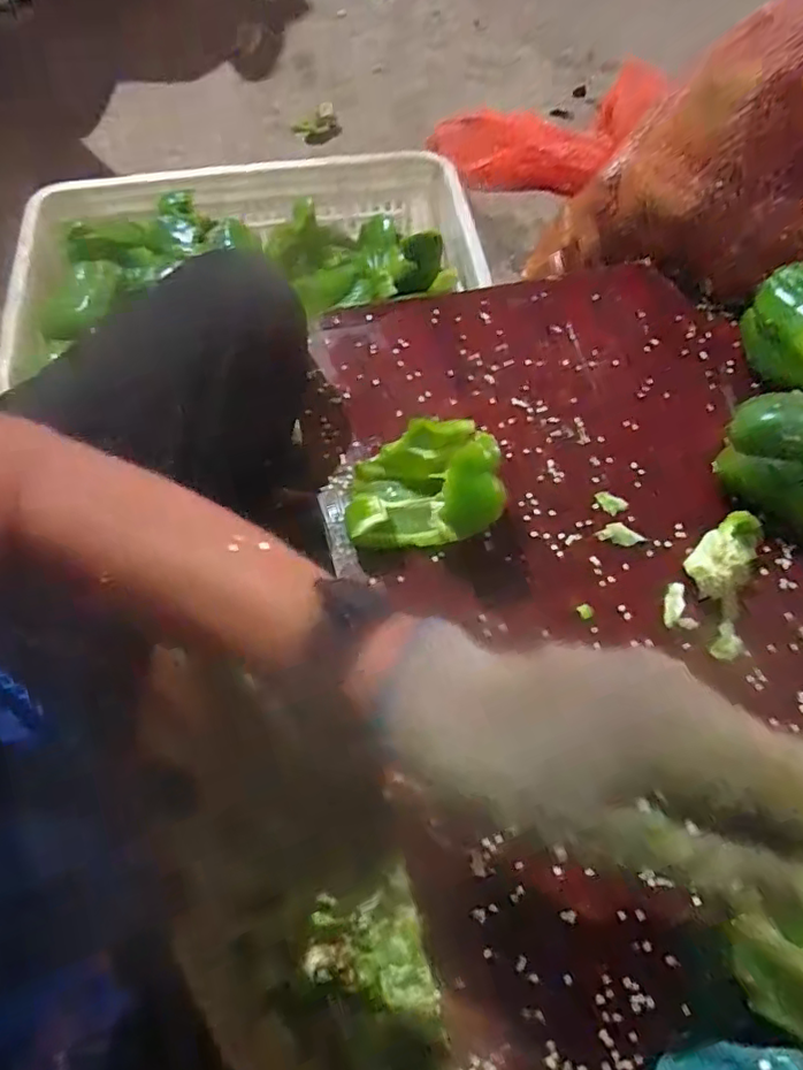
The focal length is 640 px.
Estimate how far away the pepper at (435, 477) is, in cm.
44.6
